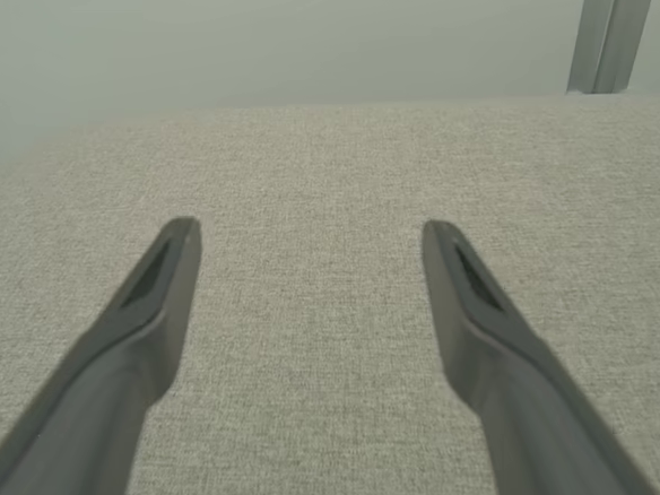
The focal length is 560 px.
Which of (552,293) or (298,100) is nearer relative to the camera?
(552,293)

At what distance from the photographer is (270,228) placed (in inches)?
11.45

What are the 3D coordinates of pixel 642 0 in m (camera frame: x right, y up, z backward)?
(0.361, 0.286, -0.640)

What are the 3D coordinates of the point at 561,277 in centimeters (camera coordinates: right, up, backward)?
(10.1, -1.3, -25.1)

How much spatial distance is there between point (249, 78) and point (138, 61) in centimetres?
15.3

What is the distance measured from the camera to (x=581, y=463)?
0.066 m

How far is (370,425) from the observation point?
0.203 metres

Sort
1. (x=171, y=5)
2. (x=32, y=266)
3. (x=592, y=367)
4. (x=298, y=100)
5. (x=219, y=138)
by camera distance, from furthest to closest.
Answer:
1. (x=298, y=100)
2. (x=171, y=5)
3. (x=219, y=138)
4. (x=32, y=266)
5. (x=592, y=367)

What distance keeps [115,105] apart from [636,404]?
28.89 inches

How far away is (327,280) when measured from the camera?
25.8 centimetres

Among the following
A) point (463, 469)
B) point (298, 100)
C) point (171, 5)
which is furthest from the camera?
point (298, 100)

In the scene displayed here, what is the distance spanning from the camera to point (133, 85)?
0.734 meters

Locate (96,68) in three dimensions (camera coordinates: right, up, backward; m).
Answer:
(-0.320, 0.247, -0.721)

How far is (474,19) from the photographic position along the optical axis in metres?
0.662

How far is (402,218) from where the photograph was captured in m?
0.290

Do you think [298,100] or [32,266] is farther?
[298,100]

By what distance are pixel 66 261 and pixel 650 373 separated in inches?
10.66

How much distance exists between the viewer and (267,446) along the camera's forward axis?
0.653 feet

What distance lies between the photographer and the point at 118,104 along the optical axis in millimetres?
752

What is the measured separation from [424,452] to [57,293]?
18.8 centimetres

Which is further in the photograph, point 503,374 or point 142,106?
point 142,106

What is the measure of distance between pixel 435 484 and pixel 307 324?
0.080 meters

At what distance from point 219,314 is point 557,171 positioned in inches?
8.01
